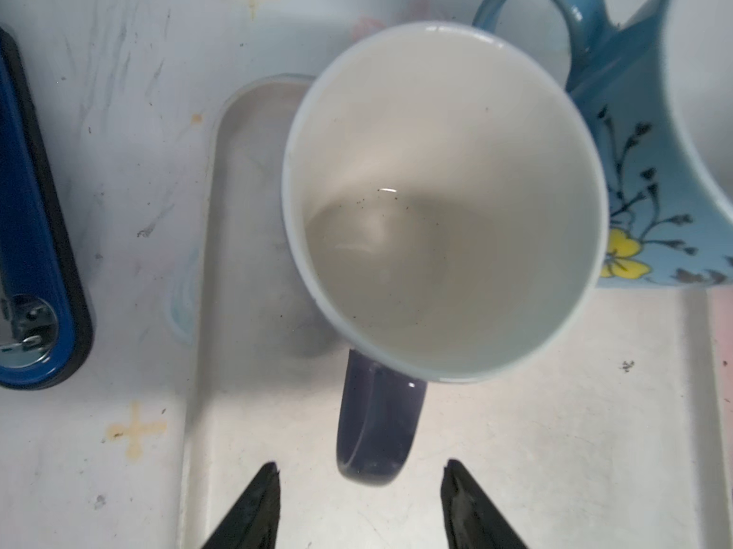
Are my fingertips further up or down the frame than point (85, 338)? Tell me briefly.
The fingertips are further down in the frame.
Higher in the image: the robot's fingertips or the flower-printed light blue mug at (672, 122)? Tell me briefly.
In the image, the flower-printed light blue mug at (672, 122) appears higher than the robot's fingertips.
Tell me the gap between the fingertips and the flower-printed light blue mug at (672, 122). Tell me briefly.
Around 11.3 cm to the flower-printed light blue mug at (672, 122).
